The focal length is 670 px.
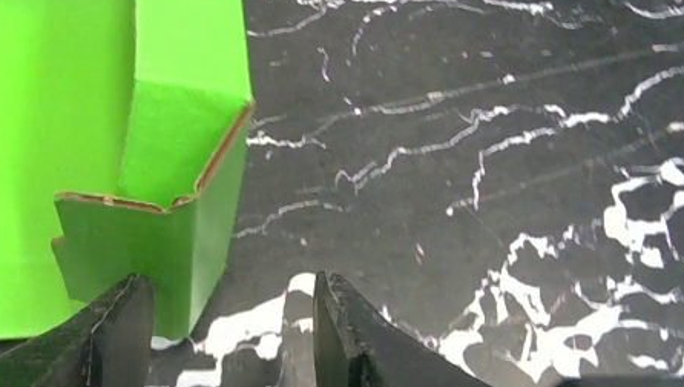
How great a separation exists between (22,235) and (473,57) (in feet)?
0.561

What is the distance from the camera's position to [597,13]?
273 millimetres

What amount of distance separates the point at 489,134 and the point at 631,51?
0.070 meters

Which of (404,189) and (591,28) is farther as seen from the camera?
(591,28)

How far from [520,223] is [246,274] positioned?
0.311 feet

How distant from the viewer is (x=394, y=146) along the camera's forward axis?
238 millimetres

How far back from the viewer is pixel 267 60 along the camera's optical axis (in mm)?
243

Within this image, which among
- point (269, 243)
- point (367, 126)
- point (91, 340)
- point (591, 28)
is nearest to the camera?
point (91, 340)

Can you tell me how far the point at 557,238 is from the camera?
234mm

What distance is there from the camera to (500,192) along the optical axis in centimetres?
23.7

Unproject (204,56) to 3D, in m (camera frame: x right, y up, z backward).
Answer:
(-0.027, 0.027, -0.130)

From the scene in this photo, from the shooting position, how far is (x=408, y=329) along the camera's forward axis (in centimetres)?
21.5

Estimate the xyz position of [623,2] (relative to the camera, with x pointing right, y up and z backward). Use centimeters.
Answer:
(10.9, 7.5, -27.7)

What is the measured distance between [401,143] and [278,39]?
0.060m

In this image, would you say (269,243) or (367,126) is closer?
(269,243)

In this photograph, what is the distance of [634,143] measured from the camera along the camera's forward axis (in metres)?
0.253

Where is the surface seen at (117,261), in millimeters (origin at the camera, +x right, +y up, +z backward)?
(-54, -16, -153)

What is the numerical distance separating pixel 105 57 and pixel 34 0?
0.036 meters

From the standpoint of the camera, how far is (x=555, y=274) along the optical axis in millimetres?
229

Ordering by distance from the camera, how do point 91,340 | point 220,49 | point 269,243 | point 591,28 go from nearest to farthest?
point 91,340 < point 220,49 < point 269,243 < point 591,28

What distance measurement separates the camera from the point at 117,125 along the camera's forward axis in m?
0.214

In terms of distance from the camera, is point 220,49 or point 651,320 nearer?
point 220,49

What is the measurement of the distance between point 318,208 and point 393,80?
0.190 feet
